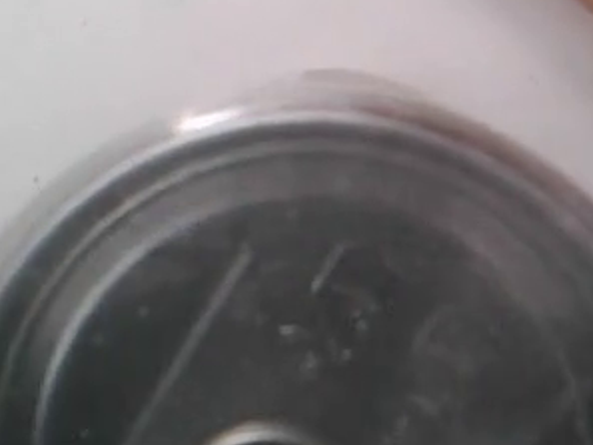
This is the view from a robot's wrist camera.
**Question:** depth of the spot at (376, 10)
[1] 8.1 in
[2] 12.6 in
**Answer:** 1

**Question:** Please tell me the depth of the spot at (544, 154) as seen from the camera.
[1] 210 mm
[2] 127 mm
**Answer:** 1

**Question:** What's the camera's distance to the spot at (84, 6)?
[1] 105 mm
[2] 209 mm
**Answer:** 2

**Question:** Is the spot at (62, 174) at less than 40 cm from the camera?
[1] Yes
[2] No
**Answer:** 1

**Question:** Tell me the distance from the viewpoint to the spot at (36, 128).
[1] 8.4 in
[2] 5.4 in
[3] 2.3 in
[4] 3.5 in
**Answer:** 1

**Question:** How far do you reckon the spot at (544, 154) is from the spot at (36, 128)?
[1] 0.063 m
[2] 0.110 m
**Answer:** 2

